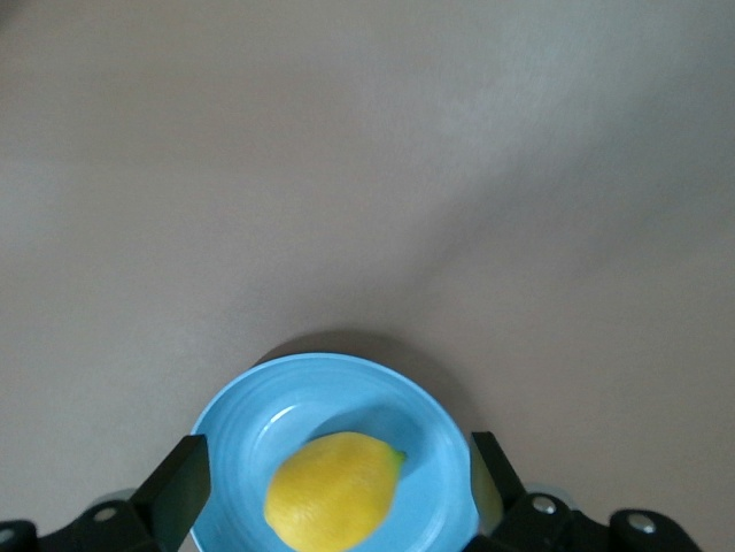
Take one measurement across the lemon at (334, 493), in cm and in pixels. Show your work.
True size ~ 7.1 cm
Endpoints: (274, 475), (388, 510)
Apparent size = sqrt((388 - 274)**2 + (510 - 475)**2) = 119 px
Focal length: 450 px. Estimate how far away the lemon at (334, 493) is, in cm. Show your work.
Distance = focal length * true size / apparent size = 450 * 7.1 / 119 = 26.8 cm
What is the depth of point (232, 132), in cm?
28.2
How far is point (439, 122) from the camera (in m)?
0.27
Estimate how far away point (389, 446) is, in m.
0.28
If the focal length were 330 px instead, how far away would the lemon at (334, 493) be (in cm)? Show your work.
Distance = focal length * true size / apparent size = 330 * 7.1 / 119 = 19.7 cm
